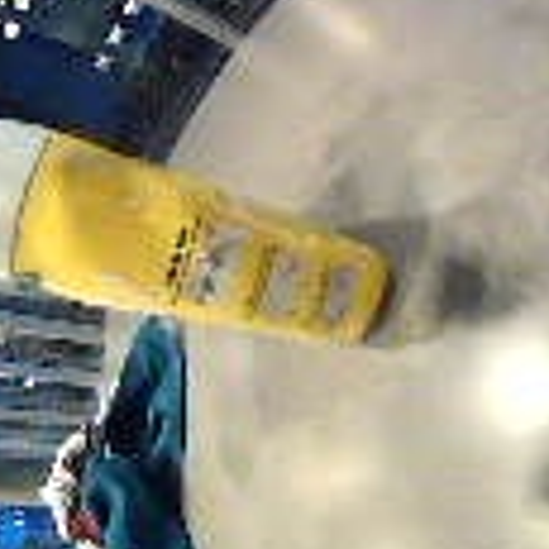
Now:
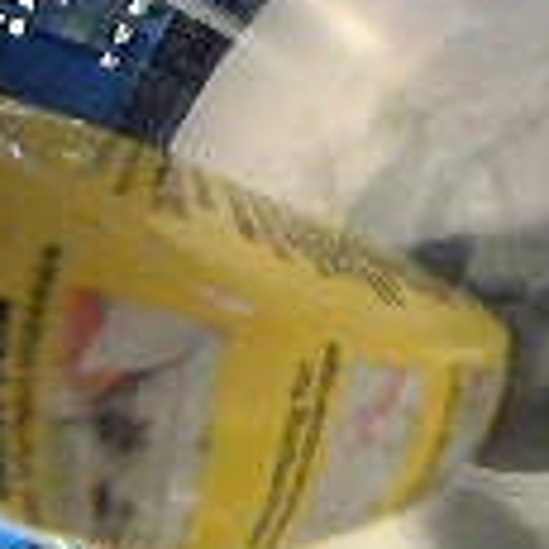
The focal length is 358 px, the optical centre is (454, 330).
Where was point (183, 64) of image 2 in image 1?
[175, 64]
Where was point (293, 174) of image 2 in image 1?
[275, 172]
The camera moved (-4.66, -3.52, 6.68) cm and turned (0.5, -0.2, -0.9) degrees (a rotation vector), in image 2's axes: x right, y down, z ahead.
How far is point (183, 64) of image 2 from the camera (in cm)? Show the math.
Same point in image 1: (175, 64)
Lens distortion: too large to triangulate
Depth: about 252.0 cm
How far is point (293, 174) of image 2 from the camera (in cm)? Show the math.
Same point in image 1: (275, 172)
Lens distortion: too large to triangulate
Depth: about 18.5 cm
